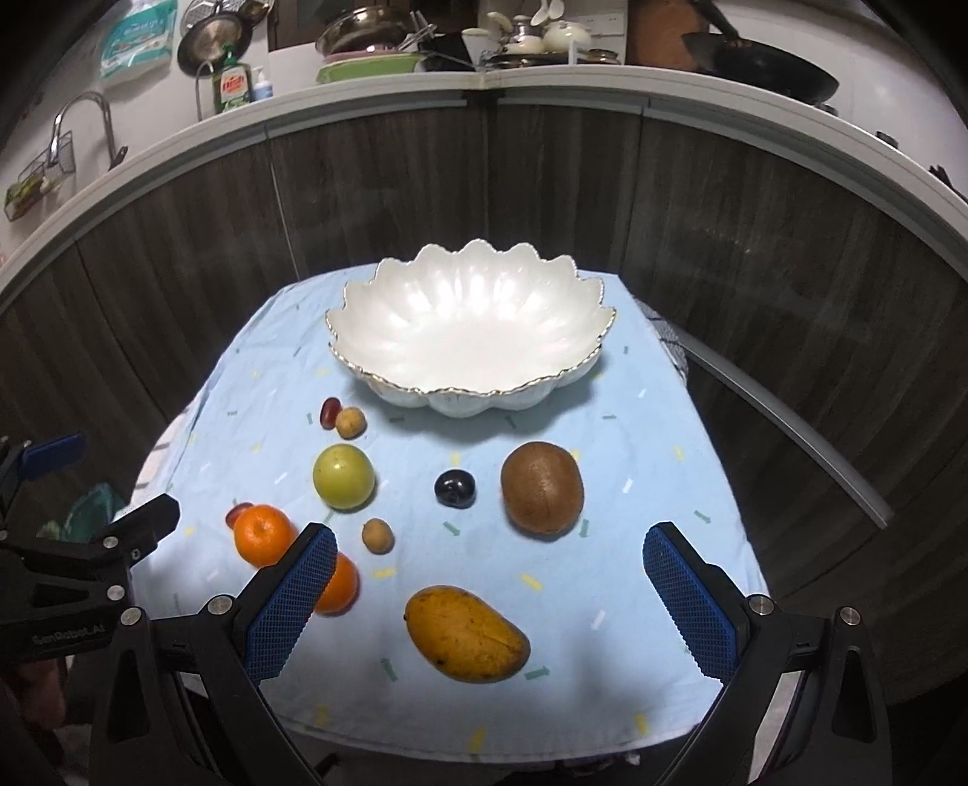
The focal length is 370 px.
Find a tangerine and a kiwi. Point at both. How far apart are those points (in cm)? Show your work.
Tangerine: pixel (264, 530), depth ≈ 21.1 cm
Kiwi: pixel (542, 490), depth ≈ 22.8 cm
Offset across the image ≈ 18.9 cm
Depth offset = 22.8 - 21.1 = 1.7 cm
Total distance = √(offset across the image² + depth offset²) = √(18.9² + 1.7²) = 19.0 cm
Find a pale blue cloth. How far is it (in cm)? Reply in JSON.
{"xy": [610, 678], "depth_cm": 17.4}
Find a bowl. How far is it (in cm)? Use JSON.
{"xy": [475, 328], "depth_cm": 41.8}
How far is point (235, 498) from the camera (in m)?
0.263
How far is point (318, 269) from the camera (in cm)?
61.8
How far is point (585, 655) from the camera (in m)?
0.187
